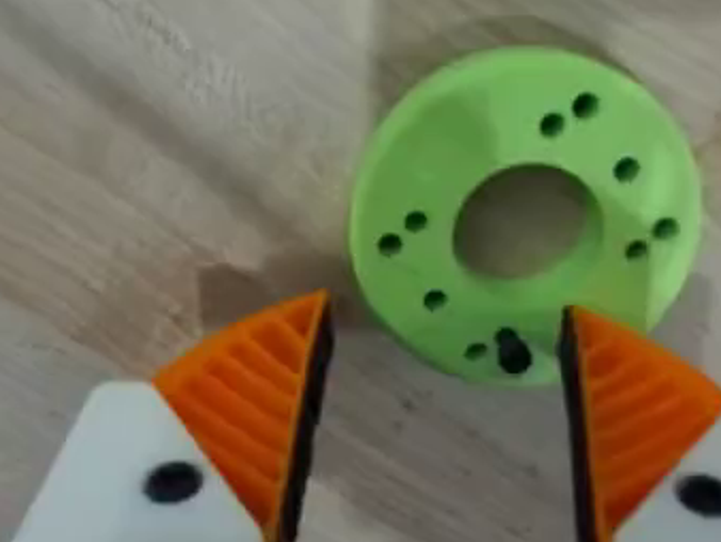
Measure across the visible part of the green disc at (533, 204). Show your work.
True size ≈ 8.9 cm
Endpoints: (366, 294), (676, 128)
Size in pixels = √((676 − 366)² + (294 − 128)²) = 352 px
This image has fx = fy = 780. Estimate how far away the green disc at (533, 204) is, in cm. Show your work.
Distance = focal length × true size / size in pixels = 780 × 8.9 / 352 = 19.7 cm
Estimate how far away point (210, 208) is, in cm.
20.8
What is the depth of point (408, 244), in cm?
19.7
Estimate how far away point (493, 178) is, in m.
0.205
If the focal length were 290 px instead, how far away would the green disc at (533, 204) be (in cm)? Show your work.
Distance = focal length × true size / size in pixels = 290 × 8.9 / 352 = 7.3 cm
